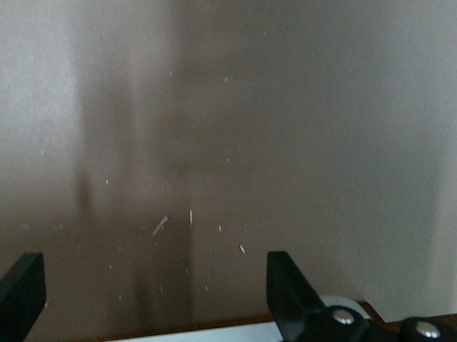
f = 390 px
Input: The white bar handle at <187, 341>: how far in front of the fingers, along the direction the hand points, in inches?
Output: 4.2 inches
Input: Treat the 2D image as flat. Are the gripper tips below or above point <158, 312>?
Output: Above
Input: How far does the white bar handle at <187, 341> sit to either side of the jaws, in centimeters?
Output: Right by 1.6 centimeters
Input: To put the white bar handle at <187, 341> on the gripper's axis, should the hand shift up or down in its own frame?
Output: Down
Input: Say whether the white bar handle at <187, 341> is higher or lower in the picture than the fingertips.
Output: Lower
